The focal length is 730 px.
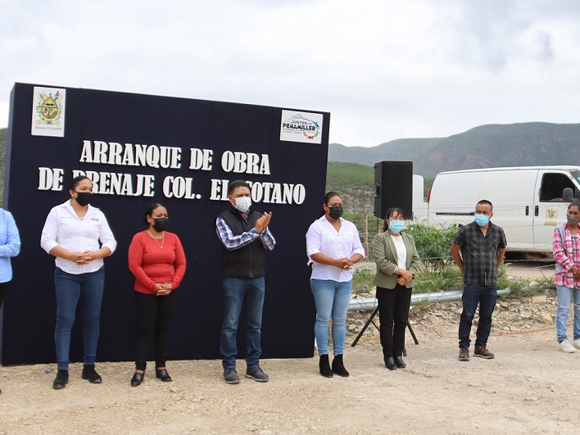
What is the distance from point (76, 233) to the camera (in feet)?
19.3

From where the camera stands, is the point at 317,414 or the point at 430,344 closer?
the point at 317,414

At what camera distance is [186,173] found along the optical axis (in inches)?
273

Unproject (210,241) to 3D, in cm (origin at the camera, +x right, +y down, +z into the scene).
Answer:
(-77, 23, 701)

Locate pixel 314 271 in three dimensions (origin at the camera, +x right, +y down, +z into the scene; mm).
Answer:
(224, 494, 6758)

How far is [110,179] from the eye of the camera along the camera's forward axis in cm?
663

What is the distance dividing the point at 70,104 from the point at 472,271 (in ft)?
14.0

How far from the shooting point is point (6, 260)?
5.63 meters

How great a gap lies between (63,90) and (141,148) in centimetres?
87

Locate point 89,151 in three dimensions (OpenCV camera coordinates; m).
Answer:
(-1.82, -0.60, 6.55)

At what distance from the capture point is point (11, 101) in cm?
630

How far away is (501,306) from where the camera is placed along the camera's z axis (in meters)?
10.7

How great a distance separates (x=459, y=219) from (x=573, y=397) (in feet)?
32.7

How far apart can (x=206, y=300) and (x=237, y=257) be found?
2.82 ft

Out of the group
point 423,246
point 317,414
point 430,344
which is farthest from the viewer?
point 423,246

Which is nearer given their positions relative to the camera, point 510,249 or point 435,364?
point 435,364

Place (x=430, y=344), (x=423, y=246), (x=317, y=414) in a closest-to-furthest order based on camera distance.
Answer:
1. (x=317, y=414)
2. (x=430, y=344)
3. (x=423, y=246)

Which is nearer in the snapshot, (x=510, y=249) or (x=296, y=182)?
(x=296, y=182)

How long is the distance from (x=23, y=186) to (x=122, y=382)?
193 cm

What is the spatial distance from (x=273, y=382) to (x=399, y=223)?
2008mm

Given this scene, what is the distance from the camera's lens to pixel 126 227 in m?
6.71

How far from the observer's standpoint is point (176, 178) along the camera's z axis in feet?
22.6

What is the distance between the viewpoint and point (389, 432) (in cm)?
493
